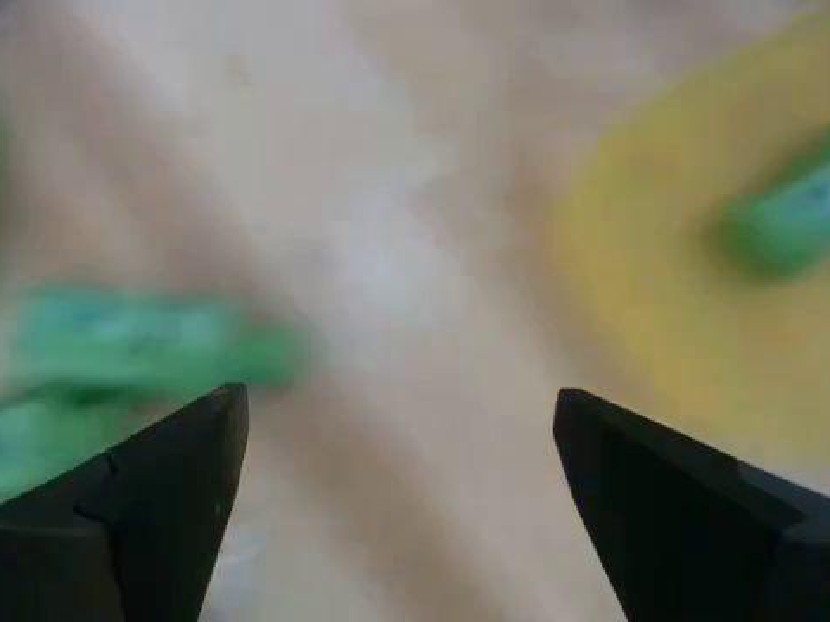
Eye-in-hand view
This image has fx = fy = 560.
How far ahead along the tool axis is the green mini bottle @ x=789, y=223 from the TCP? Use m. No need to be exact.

The forward distance from the fingertips along the tool axis to the green mini bottle @ x=789, y=223 is 0.11m.

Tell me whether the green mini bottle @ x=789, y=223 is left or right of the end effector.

Measured against the claw, the green mini bottle @ x=789, y=223 lies right.

